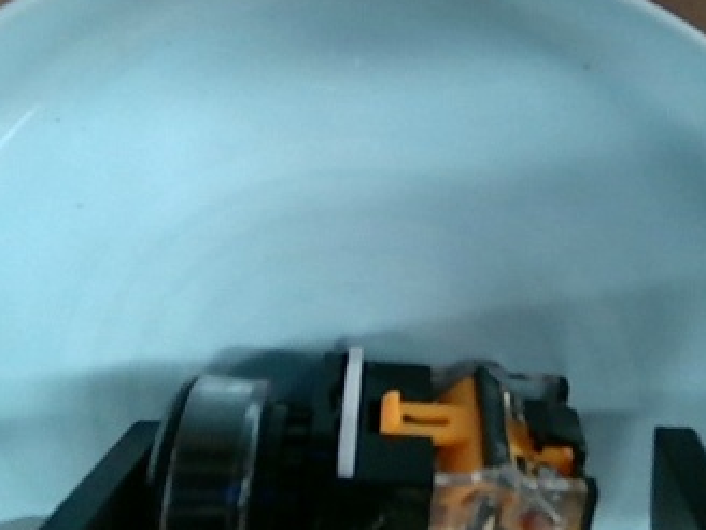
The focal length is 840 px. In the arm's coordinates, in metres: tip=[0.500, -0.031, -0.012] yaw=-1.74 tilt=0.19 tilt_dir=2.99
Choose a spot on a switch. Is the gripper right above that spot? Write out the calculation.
Switch: pixel (377, 509)
Where the gripper would land: (423, 449)
Error right in the picture ~ -0.004 m
Error up in the picture ~ 0.018 m, ignoring height (the point only appears below the landing spot because of the viewpoint)
Picture right, in the arm's axes = (cos(yaw), sin(yaw)) = (cos(-1.74), sin(-1.74)) = (-0.168, -0.986)
Picture up, in the arm's axes = (-sin(yaw), cos(yaw)) = (0.986, -0.168)
Move = error right * picture right + error up * picture up = -0.004 * (-0.168, -0.986) + 0.018 * (0.986, -0.168) = (0.018, 0.001) m
Target = tip + move = (0.500, -0.031) + (0.018, 0.001) = (0.518, -0.030) m
Distance to move = sqrt(0.018**2 + 0.001**2) = 0.018 m
Lined up (within 0.02 m)? 0.018 < 0.02, so yes
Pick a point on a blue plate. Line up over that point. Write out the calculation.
Blue plate: pixel (356, 166)
Where the gripper would land: (423, 449)
Error right in the picture ~ -0.009 m
Error up in the picture ~ 0.062 m
Picture right, in the arm's axes = (cos(yaw), sin(yaw)) = (cos(-1.74), sin(-1.74)) = (-0.168, -0.986)
Picture up, in the arm's axes = (-sin(yaw), cos(yaw)) = (0.986, -0.168)
Move = error right * picture right + error up * picture up = -0.009 * (-0.168, -0.986) + 0.062 * (0.986, -0.168) = (0.063, -0.002) m
Target = tip + move = (0.500, -0.031) + (0.063, -0.002) = (0.563, -0.033) m
Distance to move = sqrt(0.063**2 + (-0.002)**2) = 0.063 m
Lined up before moving (within 0.02 m)? 0.063 >= 0.02, so no
